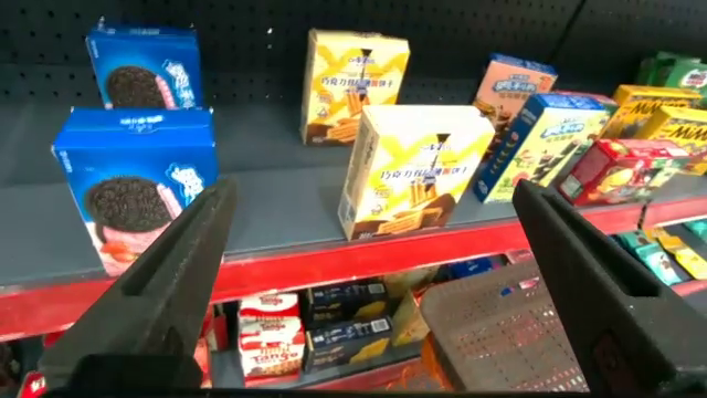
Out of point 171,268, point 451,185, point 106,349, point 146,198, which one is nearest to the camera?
point 106,349

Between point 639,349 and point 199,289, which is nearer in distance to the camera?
point 639,349

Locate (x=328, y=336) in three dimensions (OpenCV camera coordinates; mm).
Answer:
(-41, 250, 649)

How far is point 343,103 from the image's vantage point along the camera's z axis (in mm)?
450

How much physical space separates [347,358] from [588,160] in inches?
20.91

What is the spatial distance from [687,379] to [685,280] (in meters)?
1.416

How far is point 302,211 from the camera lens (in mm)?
394

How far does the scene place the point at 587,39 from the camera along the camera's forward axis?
653 millimetres

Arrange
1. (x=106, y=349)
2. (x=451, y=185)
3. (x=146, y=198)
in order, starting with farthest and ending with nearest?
(x=451, y=185) → (x=146, y=198) → (x=106, y=349)

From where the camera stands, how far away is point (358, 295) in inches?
27.54

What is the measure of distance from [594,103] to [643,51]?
19.51 inches

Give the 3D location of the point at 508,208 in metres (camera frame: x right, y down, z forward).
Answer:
(0.205, 0.013, 0.465)

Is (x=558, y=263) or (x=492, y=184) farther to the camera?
(x=492, y=184)

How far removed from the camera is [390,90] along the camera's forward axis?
463 millimetres

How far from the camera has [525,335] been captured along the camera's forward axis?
0.497m

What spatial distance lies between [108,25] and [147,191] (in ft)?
0.719

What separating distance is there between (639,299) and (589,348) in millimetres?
18

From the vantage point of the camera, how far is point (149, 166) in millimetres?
230

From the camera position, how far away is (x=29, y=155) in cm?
38.4

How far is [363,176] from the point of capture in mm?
320

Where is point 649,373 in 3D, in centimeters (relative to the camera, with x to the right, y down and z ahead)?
(5.7, 3.3, 6.8)

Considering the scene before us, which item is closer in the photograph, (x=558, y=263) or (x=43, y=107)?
(x=558, y=263)

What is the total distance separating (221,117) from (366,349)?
0.500 meters
